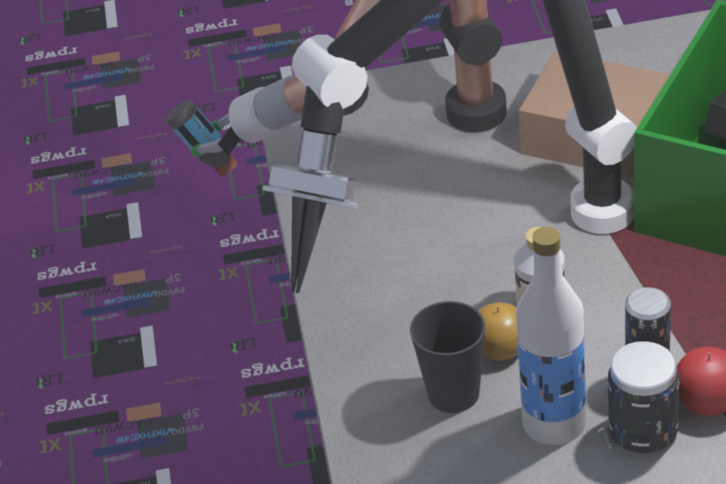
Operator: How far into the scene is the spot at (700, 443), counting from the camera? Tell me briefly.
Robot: The spot at (700, 443) is at a depth of 228 centimetres.
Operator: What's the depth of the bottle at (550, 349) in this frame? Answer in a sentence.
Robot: The distance from the camera to the bottle at (550, 349) is 219 centimetres.
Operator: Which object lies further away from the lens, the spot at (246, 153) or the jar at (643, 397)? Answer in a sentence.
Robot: In terms of distance to the camera, between the spot at (246, 153) and the jar at (643, 397) the larger belongs to the spot at (246, 153).
